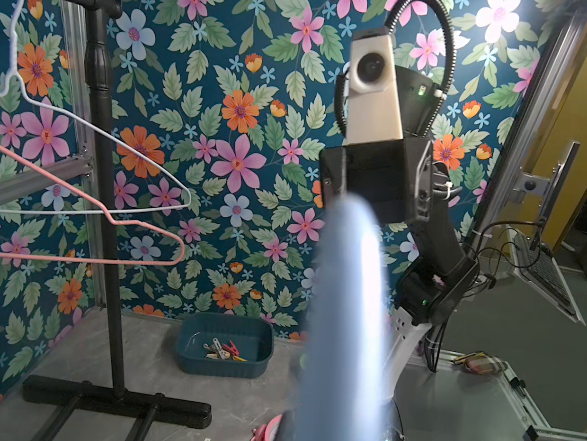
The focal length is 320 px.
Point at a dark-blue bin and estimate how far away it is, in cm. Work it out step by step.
Pixel: (248, 331)
Endpoints: (177, 340), (272, 350)
Size in the image = sqrt((272 - 177)^2 + (350 - 340)^2) = 96 px
True size: about 25.9 cm
Distance from the camera = focal length * true size / size in the image = 320 * 25.9 / 96 = 86.3 cm
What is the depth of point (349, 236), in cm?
6.9
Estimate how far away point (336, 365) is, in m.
0.061
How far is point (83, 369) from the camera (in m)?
0.767
